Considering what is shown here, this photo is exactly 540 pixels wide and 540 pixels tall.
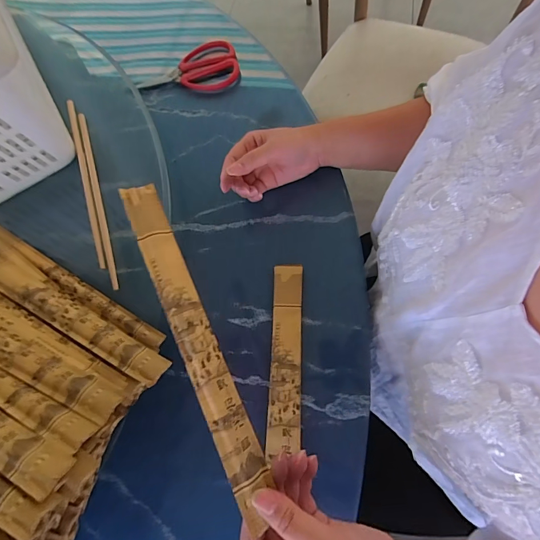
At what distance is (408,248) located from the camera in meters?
0.32

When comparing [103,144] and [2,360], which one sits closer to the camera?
[2,360]

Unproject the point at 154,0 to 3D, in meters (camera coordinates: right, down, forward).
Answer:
(-0.310, -0.722, 0.933)

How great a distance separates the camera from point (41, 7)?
37.66 inches

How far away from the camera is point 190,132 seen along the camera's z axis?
51.5cm

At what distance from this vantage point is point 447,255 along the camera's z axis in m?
0.28

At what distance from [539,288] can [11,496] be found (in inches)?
14.59

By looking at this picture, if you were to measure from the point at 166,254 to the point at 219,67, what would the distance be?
0.38 metres

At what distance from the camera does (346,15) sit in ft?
5.18

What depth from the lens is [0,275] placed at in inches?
16.09

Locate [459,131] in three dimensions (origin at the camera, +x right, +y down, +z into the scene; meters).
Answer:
(0.149, -0.110, 0.271)

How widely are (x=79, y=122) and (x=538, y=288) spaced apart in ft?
1.83

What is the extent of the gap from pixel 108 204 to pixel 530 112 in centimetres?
48.7

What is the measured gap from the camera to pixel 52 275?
43.4 centimetres

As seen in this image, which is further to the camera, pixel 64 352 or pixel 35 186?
pixel 35 186

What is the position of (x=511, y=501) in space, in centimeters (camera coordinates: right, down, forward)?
(15.1, 14.2, 23.6)

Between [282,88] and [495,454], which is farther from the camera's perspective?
[282,88]

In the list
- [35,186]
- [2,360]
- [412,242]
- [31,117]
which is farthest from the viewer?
[35,186]

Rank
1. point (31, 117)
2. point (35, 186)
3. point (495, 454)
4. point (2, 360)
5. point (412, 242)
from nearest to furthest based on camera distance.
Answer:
1. point (495, 454)
2. point (412, 242)
3. point (2, 360)
4. point (31, 117)
5. point (35, 186)

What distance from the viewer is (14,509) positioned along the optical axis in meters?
0.28

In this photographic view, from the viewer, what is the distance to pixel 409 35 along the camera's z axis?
34.91 inches

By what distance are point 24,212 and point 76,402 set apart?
31.4 cm

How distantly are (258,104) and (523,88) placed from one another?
0.36 m
